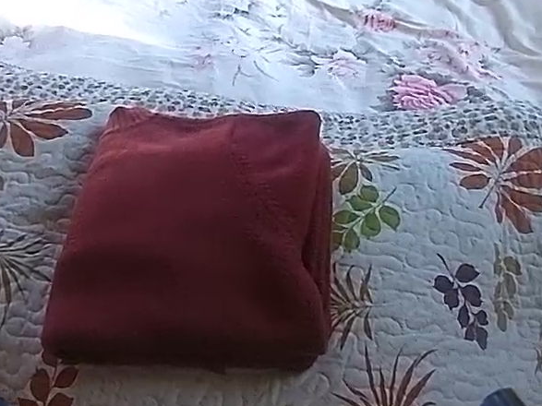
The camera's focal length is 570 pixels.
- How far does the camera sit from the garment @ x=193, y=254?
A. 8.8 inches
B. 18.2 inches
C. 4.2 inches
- B. 18.2 inches
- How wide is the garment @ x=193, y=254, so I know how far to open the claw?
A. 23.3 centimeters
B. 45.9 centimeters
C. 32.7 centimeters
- A. 23.3 centimeters
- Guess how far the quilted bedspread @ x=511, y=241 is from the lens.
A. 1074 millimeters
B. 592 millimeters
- B. 592 millimeters
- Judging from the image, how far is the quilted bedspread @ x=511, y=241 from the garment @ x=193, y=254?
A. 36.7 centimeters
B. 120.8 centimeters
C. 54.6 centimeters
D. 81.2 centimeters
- A. 36.7 centimeters
